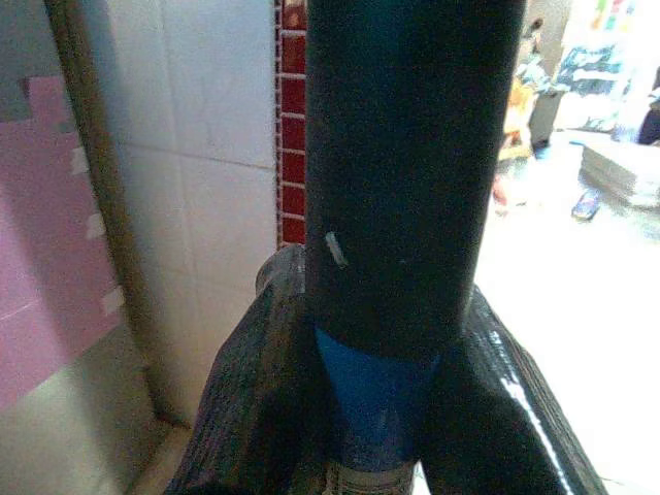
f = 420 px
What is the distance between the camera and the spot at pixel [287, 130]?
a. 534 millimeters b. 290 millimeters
a. 534 millimeters
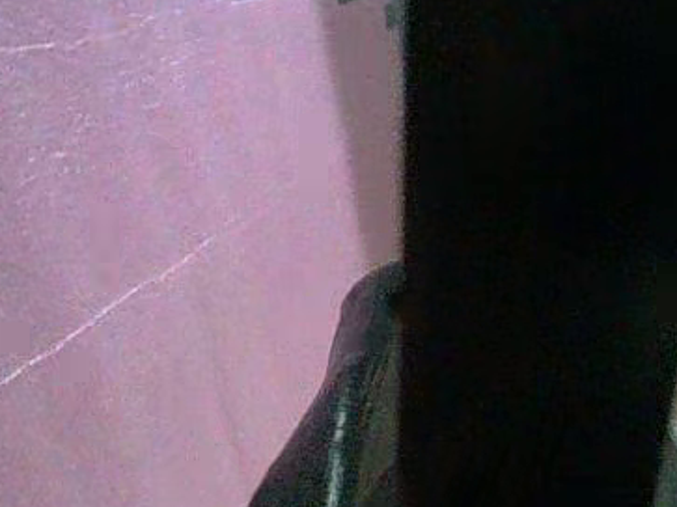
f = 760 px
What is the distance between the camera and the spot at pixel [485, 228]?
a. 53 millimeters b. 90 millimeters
a. 53 millimeters
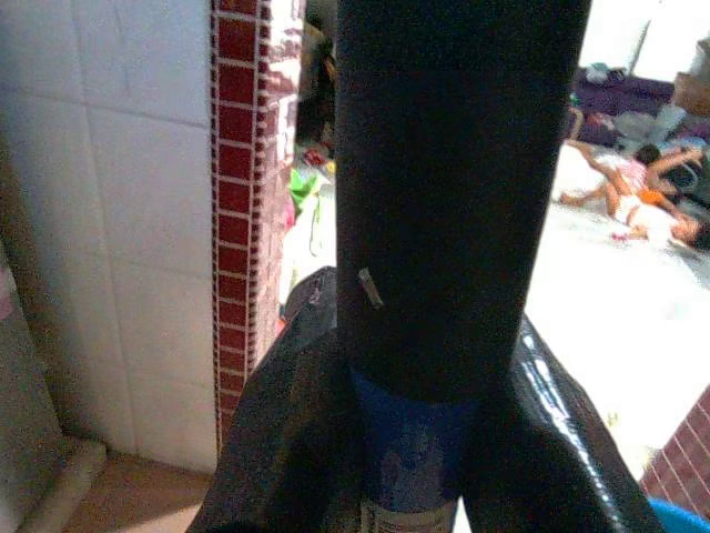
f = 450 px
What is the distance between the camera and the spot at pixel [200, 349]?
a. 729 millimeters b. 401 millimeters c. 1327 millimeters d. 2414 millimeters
a. 729 millimeters
